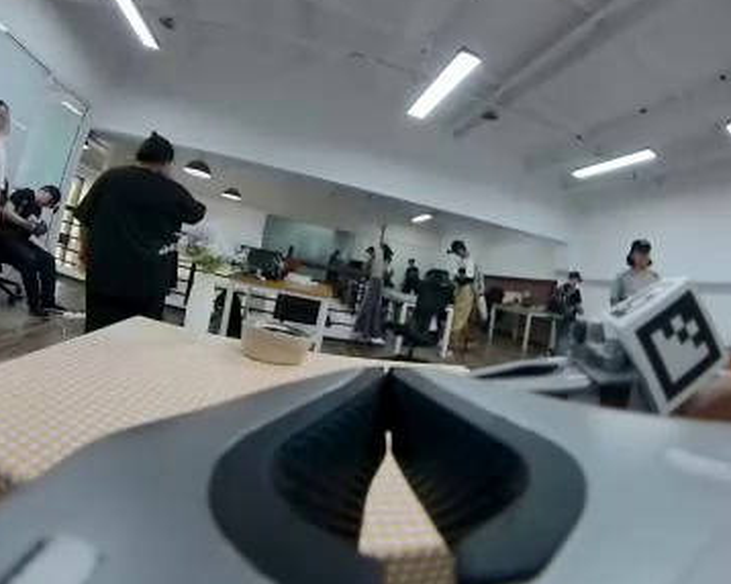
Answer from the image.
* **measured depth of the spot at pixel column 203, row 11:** 8.2 ft
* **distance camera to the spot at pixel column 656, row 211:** 11.5 ft
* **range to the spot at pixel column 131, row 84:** 10.2 ft
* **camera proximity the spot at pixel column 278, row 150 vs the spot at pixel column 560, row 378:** the spot at pixel column 560, row 378
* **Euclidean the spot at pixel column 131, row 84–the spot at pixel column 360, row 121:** 11.2 ft
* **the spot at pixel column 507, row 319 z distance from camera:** 20.7 ft
